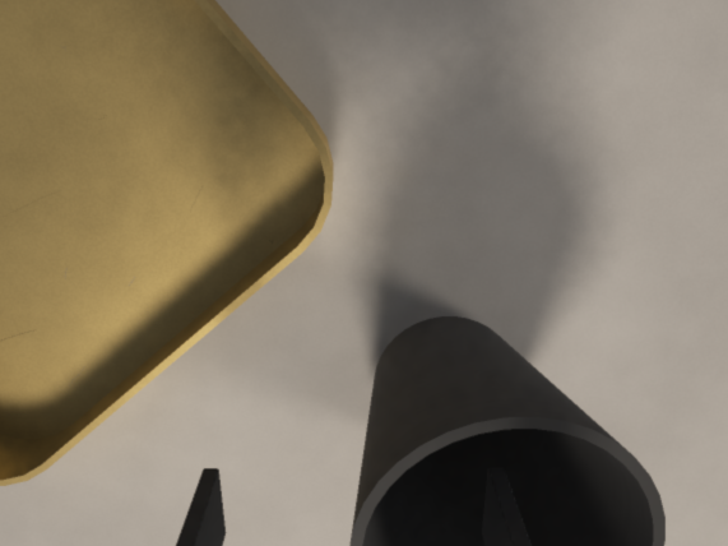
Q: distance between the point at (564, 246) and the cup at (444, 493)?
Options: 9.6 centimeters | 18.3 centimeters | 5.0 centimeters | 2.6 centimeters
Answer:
9.6 centimeters
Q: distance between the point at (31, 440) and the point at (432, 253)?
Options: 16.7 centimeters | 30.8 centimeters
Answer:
16.7 centimeters
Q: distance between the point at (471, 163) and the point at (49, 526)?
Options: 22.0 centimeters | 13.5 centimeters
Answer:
22.0 centimeters
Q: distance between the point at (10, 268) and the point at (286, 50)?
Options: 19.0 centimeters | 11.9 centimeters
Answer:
11.9 centimeters
